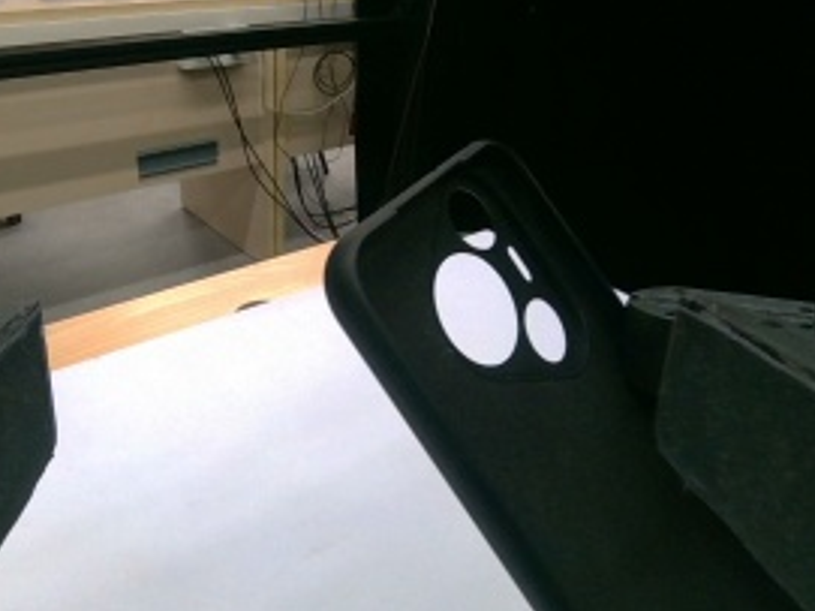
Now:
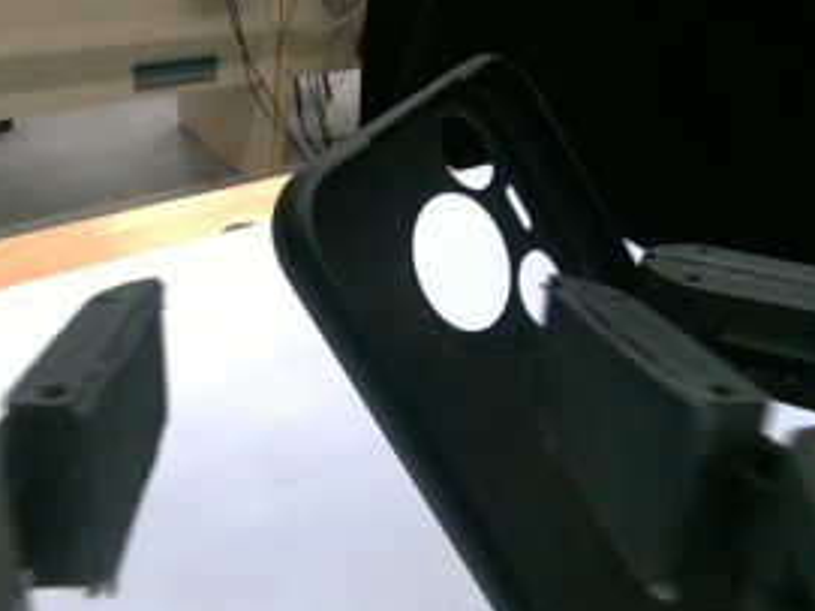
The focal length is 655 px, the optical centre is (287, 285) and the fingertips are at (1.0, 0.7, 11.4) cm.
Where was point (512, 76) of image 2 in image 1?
[504, 157]
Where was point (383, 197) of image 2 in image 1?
[408, 256]
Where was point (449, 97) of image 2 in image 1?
[454, 176]
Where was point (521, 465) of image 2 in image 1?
[542, 479]
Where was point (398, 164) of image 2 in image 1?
[418, 229]
